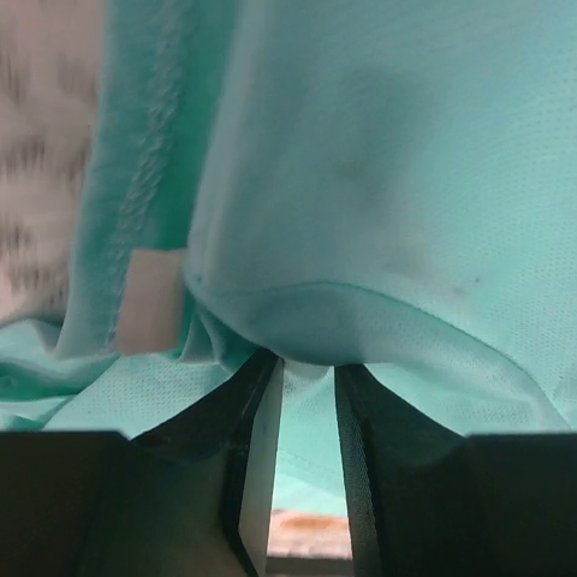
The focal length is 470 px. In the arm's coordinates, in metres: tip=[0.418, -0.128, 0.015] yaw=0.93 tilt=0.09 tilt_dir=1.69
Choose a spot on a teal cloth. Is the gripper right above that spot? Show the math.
Teal cloth: pixel (445, 195)
Spot straight below the gripper: (304, 349)
Offset right in the image ≈ 0.034 m
Offset up in the image ≈ 0.055 m
Image right, in the arm's axes = (cos(yaw), sin(yaw)) = (cos(0.93), sin(0.93)) = (0.598, 0.802)
Image up, in the arm's axes = (-sin(yaw), cos(yaw)) = (-0.802, 0.598)
Move = offset right × image right + offset up × image up = 0.034 × (0.598, 0.802) + 0.055 × (-0.802, 0.598) = (-0.024, 0.060) m
Target = tip + move = (0.418, -0.128) + (-0.024, 0.060) = (0.394, -0.068) m
Distance to move = √((-0.024)² + 0.060²) = 0.065 m
Lined up (within 0.02 m)? 0.065 ≥ 0.02, so no
